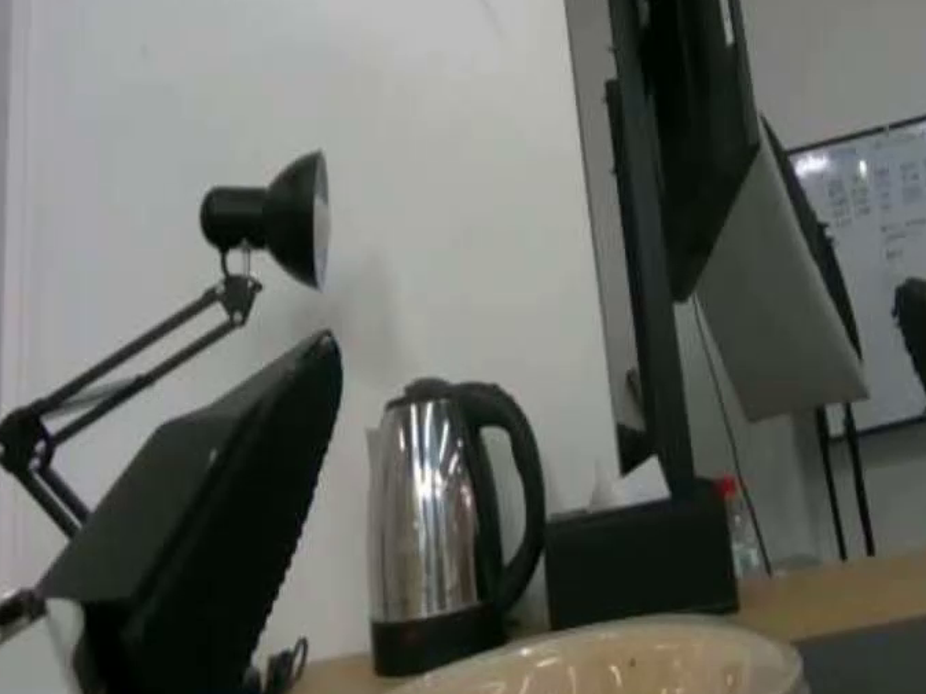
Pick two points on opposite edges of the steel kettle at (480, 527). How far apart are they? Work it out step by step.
Real span ≈ 19.4 cm
Opposite edges: (368, 527), (543, 527)
Apparent span = 543 - 368 = 175 px
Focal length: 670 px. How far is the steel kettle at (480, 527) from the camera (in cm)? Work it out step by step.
Distance = focal length · real span / apparent span = 670 · 19.4 / 175 = 74.3 cm
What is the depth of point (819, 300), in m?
1.80
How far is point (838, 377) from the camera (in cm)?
186.0
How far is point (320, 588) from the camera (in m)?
0.86
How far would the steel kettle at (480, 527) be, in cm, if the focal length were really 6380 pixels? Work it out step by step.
Distance = focal length · real span / apparent span = 6380 · 19.4 / 175 = 707.3 cm
